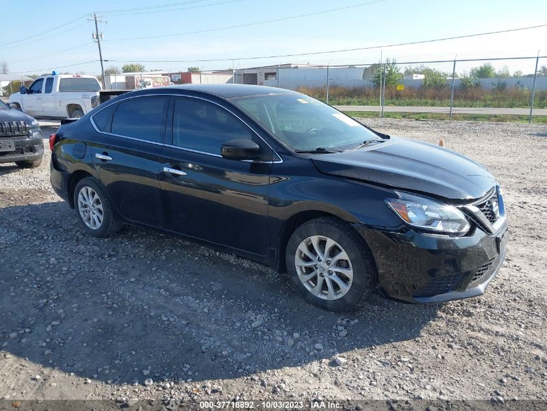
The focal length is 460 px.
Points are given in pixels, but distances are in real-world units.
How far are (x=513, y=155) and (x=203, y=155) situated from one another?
334 inches

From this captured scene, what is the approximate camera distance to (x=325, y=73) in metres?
47.9

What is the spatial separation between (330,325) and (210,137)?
198 centimetres

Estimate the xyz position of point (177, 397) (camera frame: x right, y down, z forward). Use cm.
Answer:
(-58, 117, 280)

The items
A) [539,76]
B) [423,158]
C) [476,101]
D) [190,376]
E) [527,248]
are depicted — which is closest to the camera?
[190,376]

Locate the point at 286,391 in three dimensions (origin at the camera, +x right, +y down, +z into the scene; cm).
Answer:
(8, 115, 285)

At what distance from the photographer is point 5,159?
872 centimetres

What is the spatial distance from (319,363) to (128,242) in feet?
9.92

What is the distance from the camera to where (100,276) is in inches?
176

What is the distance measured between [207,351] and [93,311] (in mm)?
1176

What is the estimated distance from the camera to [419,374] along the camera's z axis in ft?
9.79

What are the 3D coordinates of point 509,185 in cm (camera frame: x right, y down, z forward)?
(386, -33, 752)

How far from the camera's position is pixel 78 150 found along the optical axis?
5.37m

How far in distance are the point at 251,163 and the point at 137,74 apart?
53.1 meters

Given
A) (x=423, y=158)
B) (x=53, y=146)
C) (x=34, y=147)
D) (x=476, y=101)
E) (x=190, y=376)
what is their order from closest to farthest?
1. (x=190, y=376)
2. (x=423, y=158)
3. (x=53, y=146)
4. (x=34, y=147)
5. (x=476, y=101)

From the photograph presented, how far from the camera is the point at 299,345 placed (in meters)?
3.31

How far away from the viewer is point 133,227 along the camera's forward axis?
5.77 m

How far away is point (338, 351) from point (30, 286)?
114 inches

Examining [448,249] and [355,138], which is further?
[355,138]

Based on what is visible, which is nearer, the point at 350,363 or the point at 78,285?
the point at 350,363

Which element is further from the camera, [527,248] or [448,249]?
[527,248]

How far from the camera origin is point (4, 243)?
5.31 metres

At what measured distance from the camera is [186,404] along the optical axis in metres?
2.74
